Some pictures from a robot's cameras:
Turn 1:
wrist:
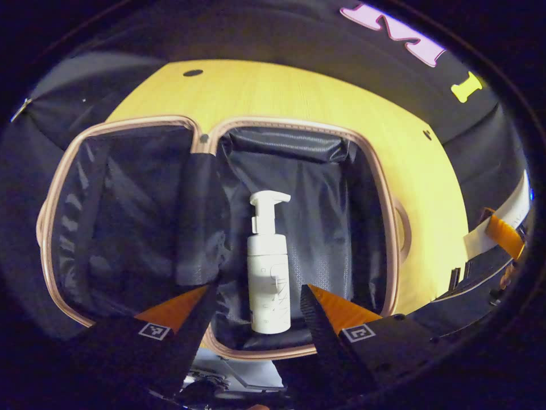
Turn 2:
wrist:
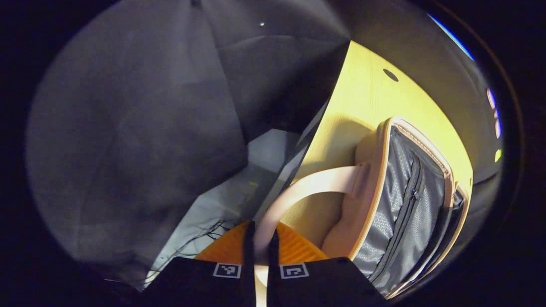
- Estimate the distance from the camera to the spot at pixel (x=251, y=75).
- about 0.420 m
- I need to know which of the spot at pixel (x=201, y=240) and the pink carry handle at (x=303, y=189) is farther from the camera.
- the spot at pixel (x=201, y=240)
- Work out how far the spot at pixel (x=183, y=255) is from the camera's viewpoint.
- about 0.636 m
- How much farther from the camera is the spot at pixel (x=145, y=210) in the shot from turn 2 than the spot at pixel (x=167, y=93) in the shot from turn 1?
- 0.124 m
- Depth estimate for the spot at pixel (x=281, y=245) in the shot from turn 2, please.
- about 0.093 m
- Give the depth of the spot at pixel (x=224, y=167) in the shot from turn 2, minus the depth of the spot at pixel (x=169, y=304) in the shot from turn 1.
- 0.594 m
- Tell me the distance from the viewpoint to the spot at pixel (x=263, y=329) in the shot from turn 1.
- about 0.142 m
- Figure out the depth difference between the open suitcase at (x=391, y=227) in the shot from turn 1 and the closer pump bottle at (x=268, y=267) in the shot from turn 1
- about 0.041 m
